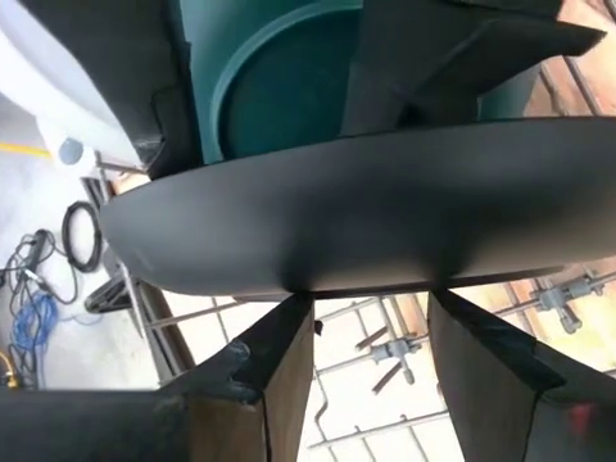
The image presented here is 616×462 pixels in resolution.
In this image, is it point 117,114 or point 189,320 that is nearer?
point 117,114

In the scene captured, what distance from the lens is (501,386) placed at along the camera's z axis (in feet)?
0.221

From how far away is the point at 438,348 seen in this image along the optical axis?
0.315ft

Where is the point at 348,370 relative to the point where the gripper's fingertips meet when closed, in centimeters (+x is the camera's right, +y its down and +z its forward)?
(1.3, 8.8, 21.1)

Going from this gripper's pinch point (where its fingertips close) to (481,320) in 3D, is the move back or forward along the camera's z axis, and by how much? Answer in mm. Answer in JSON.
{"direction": "back", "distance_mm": 26}

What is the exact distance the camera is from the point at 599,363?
0.757ft

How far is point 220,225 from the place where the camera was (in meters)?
0.072

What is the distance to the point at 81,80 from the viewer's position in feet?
0.231

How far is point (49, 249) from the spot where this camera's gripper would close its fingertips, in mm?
2197

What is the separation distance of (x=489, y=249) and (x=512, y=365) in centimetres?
1.9

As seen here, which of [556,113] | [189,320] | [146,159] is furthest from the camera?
[189,320]

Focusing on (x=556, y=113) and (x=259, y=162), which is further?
(x=556, y=113)

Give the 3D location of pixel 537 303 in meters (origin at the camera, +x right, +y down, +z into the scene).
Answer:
(0.143, 0.045, 0.248)

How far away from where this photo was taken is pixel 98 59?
2.60 inches

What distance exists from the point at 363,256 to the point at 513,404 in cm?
3.4

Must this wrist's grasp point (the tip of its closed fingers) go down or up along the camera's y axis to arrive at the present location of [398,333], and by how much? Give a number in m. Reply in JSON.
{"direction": "down", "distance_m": 0.054}

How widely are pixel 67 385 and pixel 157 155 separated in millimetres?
2231

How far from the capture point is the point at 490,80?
0.255 feet

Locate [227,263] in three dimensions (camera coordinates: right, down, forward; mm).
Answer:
(-14, 6, 77)

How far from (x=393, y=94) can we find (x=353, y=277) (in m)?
0.039

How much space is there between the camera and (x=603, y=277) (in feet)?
0.749

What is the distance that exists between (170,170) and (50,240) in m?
2.171

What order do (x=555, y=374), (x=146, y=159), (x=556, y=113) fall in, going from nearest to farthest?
(x=555, y=374) → (x=146, y=159) → (x=556, y=113)

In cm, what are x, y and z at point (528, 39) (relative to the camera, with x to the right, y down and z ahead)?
(3.7, -3.2, 6.6)

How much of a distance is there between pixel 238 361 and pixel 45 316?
229.9 cm

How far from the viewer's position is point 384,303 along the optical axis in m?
0.302

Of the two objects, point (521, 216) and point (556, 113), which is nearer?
point (521, 216)
